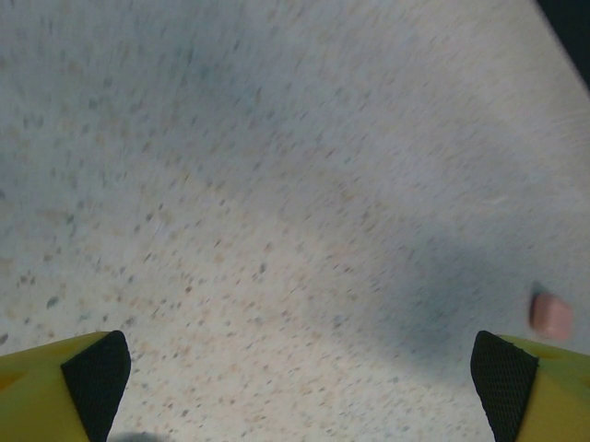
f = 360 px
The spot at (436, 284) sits 11.2 inches from the camera.
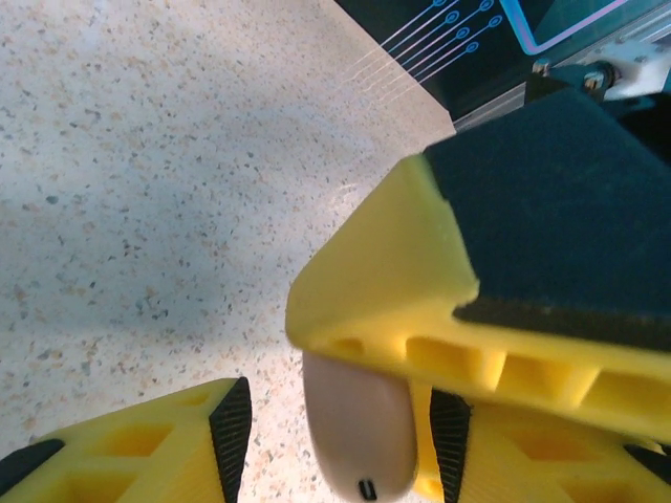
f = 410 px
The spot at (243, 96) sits 9.6 inches from the camera.
